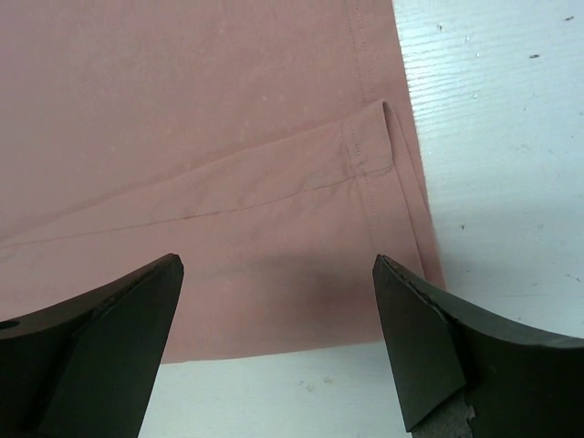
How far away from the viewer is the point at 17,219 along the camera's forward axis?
29.9 centimetres

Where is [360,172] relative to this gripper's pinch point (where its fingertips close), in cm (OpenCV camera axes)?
(4.9, -4.9, 7.2)

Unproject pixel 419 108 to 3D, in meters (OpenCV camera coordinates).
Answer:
(0.074, -0.068, 0.206)

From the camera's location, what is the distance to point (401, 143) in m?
0.21

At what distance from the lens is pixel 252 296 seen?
0.838 feet

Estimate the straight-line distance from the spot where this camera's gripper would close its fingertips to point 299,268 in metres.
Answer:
0.10

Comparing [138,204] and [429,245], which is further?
[138,204]

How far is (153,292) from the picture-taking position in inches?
4.73

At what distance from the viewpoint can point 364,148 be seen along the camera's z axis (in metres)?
0.22

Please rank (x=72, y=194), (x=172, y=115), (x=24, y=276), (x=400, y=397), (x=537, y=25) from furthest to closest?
(x=24, y=276) > (x=72, y=194) > (x=172, y=115) > (x=537, y=25) > (x=400, y=397)

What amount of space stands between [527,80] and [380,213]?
0.11 meters

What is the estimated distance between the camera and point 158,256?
0.27m

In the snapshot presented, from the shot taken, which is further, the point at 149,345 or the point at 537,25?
the point at 537,25

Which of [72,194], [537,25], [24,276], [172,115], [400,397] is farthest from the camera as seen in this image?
[24,276]

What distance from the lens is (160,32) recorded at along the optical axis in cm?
23.8

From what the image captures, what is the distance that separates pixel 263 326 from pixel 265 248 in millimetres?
58

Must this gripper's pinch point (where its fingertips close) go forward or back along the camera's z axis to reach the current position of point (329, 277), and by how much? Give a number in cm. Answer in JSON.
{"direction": "forward", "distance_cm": 8.9}

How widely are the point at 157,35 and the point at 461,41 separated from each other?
0.19 metres

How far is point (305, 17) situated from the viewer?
213 millimetres

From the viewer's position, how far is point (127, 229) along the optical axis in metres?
0.27

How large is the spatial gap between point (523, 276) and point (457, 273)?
36mm

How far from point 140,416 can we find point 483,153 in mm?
207

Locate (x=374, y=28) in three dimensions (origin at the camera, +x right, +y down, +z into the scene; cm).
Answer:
(4.8, -11.3, 20.5)

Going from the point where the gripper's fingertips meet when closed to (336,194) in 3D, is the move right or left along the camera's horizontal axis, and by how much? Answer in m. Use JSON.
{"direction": "right", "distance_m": 0.034}

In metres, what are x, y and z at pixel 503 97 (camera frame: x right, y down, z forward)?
(0.116, -0.070, 0.195)

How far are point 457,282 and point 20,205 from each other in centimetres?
34.1
